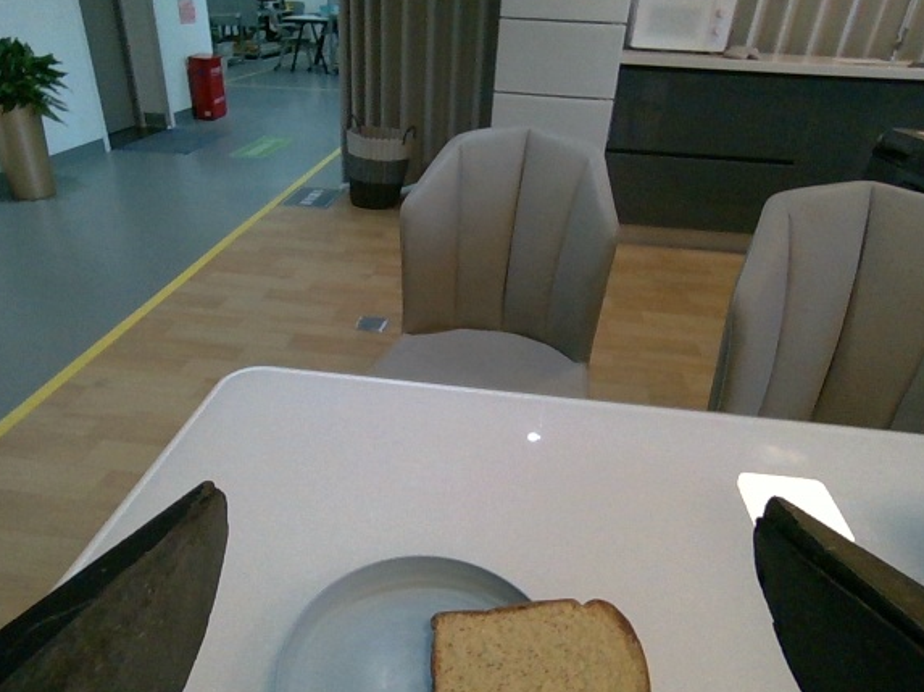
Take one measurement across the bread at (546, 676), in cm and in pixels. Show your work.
Real size ≈ 14.1 cm
Edges: (432, 676), (647, 676)
Size in pixels = 647 - 432 = 215 px
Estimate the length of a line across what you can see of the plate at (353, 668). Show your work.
Real size ≈ 11.3 cm
Edges: (308, 605), (430, 688)
Size in pixels = √((430 - 308)² + (688 - 605)²) = 148 px
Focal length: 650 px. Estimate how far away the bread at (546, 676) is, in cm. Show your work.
Distance = focal length × real size / size in pixels = 650 × 14.1 / 215 = 42.6 cm
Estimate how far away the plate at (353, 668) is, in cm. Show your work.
Distance = focal length × real size / size in pixels = 650 × 11.3 / 148 = 49.6 cm
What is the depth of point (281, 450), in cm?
69.9
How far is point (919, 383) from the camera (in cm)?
105.7
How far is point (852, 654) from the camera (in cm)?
8.0
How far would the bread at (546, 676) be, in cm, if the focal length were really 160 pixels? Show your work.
Distance = focal length × real size / size in pixels = 160 × 14.1 / 215 = 10.5 cm
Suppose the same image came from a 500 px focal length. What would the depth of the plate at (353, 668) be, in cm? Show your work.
Distance = focal length × real size / size in pixels = 500 × 11.3 / 148 = 38.2 cm
